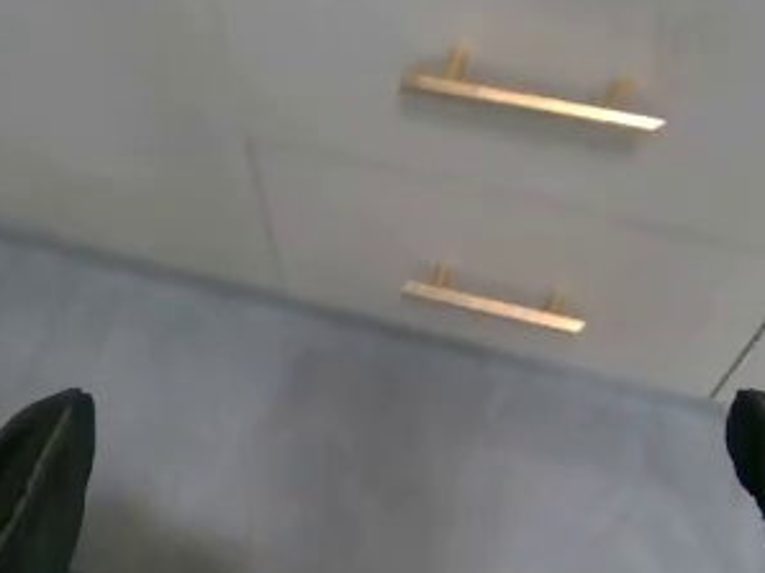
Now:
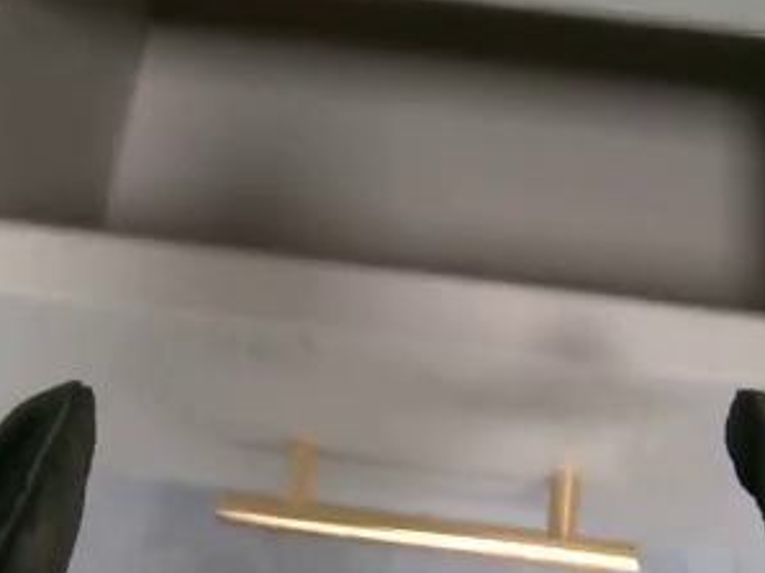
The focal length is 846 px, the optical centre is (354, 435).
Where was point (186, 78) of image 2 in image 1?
out of view
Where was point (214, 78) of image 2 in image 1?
out of view
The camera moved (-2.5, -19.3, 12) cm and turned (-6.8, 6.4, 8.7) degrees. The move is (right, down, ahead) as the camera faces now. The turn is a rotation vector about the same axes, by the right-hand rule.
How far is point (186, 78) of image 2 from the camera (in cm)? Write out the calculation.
Same point in image 1: out of view, so can't triangulate
Depth ≈ 40.4 cm
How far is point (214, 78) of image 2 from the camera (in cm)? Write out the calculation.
Same point in image 1: out of view, so can't triangulate
Depth ≈ 40.4 cm
